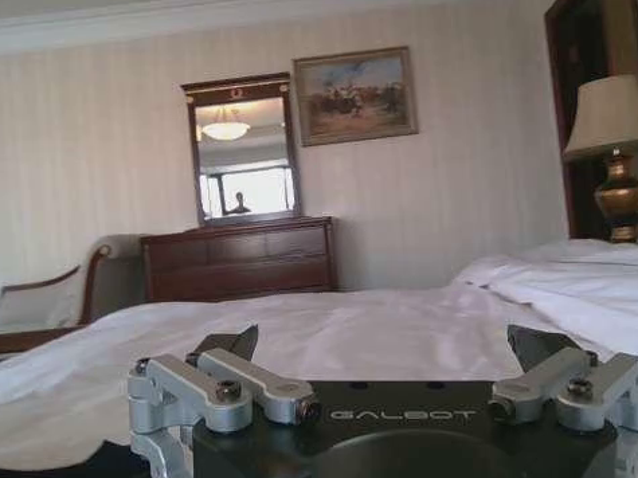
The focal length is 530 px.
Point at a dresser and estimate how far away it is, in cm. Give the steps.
Location: (238, 261)
Edge pixels: (145, 269), (332, 252)
Size in pixels = √((332 - 145)² + (269 - 252)²) = 188 px
Real size ≈ 110.3 cm
Distance from the camera = focal length · real size / size in pixels = 530 · 110.3 / 188 = 311.0 cm
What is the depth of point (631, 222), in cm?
223.9
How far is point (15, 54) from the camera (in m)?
3.561
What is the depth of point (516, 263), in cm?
124.6
